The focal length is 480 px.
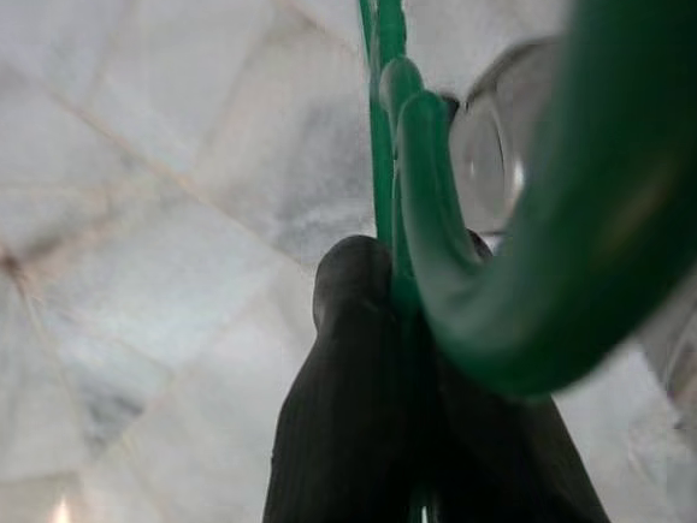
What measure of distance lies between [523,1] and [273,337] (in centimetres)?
51.1

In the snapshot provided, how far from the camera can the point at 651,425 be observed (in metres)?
0.710

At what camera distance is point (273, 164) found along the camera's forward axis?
600 mm

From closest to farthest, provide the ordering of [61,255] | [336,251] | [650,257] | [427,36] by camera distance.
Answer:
[650,257], [336,251], [427,36], [61,255]

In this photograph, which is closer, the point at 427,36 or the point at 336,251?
the point at 336,251

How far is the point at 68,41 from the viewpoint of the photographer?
57.8cm

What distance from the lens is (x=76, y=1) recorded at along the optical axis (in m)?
0.567

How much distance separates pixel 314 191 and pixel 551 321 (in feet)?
1.794

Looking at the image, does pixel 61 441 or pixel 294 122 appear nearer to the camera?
pixel 294 122

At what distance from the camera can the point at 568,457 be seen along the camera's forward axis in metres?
0.068

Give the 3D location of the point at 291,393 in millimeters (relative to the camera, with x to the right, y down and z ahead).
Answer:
(-9, 21, 76)

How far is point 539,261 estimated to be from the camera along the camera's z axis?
0.241 feet

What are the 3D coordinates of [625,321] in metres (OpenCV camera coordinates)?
(0.041, 0.009, 0.070)

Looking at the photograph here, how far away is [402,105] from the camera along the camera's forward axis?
0.308 feet

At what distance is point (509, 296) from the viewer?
0.077 m

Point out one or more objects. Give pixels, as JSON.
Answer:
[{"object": "green plastic hanger", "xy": [396, 185]}]

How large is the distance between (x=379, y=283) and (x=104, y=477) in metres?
0.813

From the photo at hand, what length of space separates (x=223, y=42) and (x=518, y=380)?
0.593 metres
